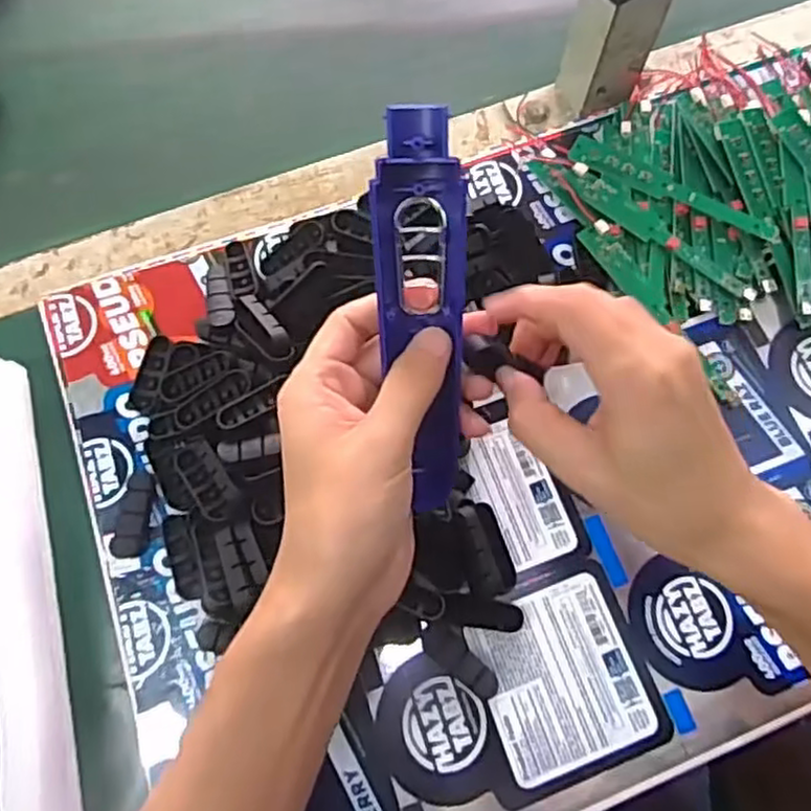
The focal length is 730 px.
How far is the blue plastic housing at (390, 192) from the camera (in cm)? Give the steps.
Edge pixels: (418, 106), (416, 515)
Real span ≈ 17.8 cm
Span in pixels = √((418 - 416)² + (515 - 106)²) = 409 px
Depth = focal length · real span / span in pixels = 730 · 17.8 / 409 = 31.8 cm
